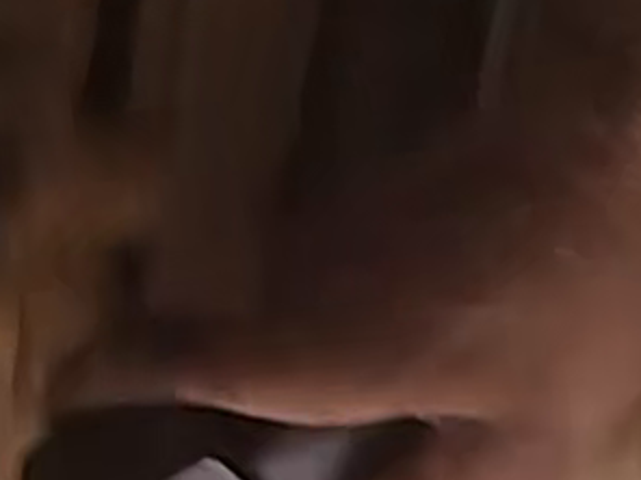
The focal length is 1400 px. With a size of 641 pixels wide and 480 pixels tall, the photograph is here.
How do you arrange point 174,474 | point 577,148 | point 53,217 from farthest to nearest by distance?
point 53,217 → point 174,474 → point 577,148

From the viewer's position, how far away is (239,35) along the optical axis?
550 mm

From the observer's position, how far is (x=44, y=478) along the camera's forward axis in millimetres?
333

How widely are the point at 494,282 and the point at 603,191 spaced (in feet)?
0.094

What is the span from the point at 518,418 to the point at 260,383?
2.23 inches

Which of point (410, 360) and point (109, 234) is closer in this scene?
point (410, 360)

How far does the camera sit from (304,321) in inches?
12.06

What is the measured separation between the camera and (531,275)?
0.284 meters

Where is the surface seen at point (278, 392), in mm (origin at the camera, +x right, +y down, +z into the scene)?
(-9, 33, 310)

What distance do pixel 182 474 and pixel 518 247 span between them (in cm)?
9.2

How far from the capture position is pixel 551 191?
0.282 meters

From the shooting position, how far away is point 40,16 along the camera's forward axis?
1.173 meters

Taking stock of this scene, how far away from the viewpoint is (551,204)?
28.2 centimetres

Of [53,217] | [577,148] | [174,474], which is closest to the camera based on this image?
[577,148]

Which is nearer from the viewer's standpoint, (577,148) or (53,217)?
(577,148)

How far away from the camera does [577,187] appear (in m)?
0.280

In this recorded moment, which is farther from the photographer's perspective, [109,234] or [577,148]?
[109,234]

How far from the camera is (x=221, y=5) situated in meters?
0.549

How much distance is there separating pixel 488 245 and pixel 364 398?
46mm

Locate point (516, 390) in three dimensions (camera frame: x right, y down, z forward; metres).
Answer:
(0.041, 0.032, 0.296)

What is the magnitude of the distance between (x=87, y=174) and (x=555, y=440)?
287 mm

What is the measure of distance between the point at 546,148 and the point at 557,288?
0.095 ft

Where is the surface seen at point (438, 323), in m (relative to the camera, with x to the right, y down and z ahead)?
(0.025, 0.017, 0.293)
